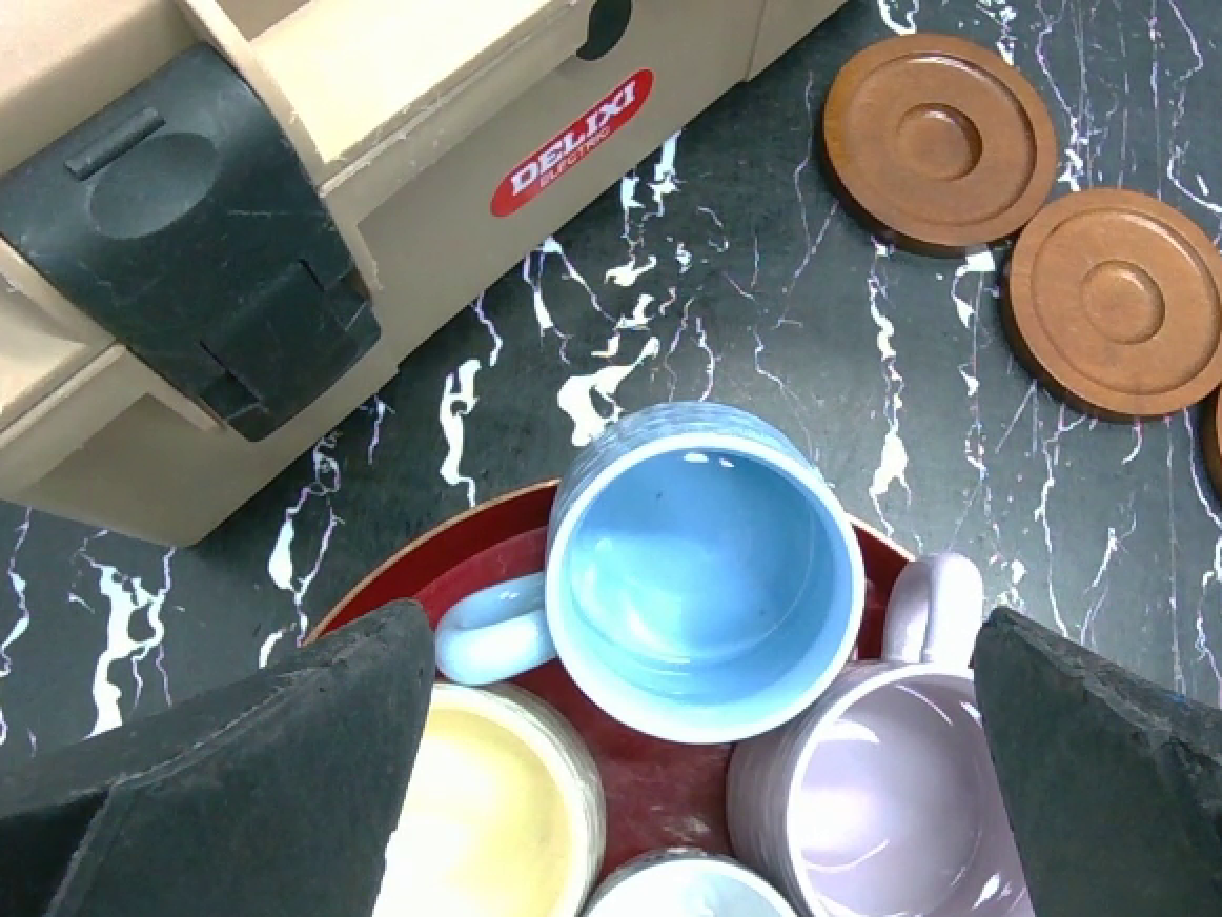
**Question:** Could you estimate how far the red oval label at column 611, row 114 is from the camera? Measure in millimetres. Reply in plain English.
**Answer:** Measured from the camera, the red oval label at column 611, row 114 is 326 millimetres away.

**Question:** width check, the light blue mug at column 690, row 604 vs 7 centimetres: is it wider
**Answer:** yes

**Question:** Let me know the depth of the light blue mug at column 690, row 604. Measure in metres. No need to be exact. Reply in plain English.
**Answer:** The light blue mug at column 690, row 604 appears at a camera distance of 0.32 metres.

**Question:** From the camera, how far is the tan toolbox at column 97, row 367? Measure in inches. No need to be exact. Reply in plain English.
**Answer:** The tan toolbox at column 97, row 367 sits 7 inches from the camera.

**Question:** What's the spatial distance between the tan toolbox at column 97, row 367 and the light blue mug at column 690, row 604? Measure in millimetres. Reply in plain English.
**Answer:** A straight line from the tan toolbox at column 97, row 367 to the light blue mug at column 690, row 604 would be 196 millimetres long.

